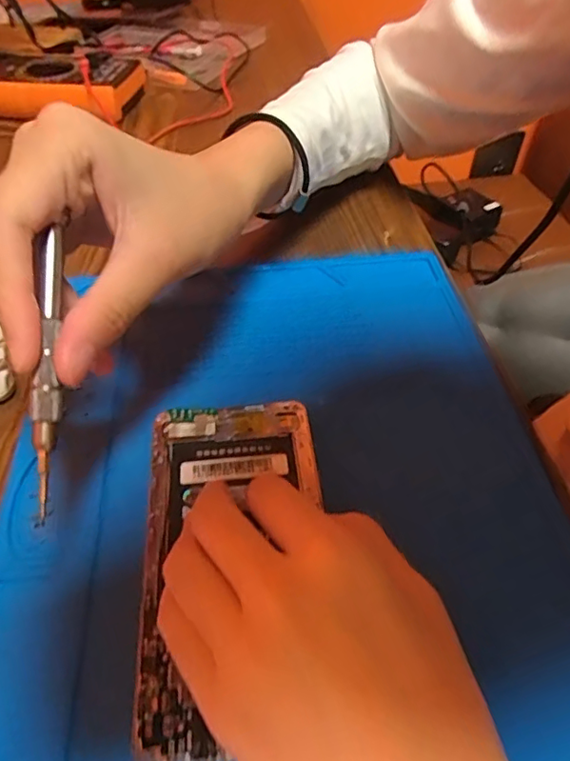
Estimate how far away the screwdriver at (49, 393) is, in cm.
18.2
